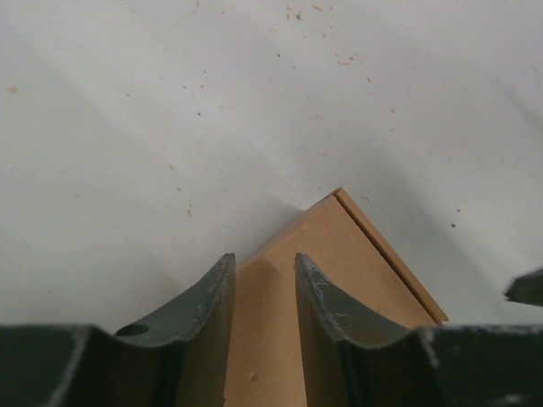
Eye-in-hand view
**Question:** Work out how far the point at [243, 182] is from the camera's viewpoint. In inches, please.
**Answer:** 9.1 in

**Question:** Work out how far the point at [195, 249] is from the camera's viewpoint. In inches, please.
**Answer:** 8.4 in

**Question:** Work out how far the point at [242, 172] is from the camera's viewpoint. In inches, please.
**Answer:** 9.2 in

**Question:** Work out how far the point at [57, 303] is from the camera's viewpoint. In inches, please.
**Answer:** 7.5 in

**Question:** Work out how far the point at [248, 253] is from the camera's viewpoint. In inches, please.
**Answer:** 8.7 in

